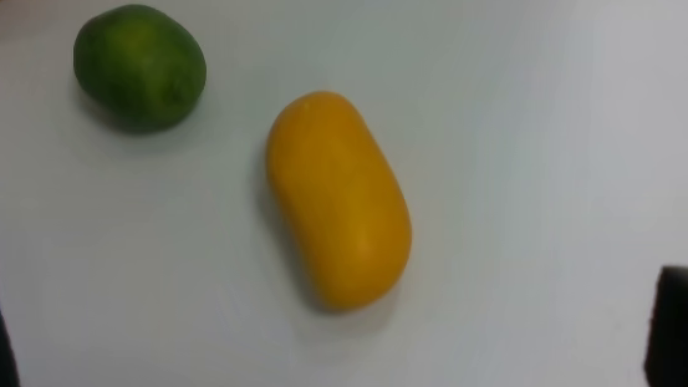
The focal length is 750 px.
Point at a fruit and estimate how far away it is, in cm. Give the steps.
Position in the image: (332, 181)
Edge pixels: (298, 98), (380, 295)
Span in the image = sqrt((380 - 298)**2 + (295 - 98)**2) = 213 px
Physical span ~ 8.8 cm
Depth = focal length * physical span / span in the image = 750 * 8.8 / 213 = 31.0 cm
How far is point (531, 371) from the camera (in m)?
0.309
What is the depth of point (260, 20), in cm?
38.3
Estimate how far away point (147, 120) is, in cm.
31.9
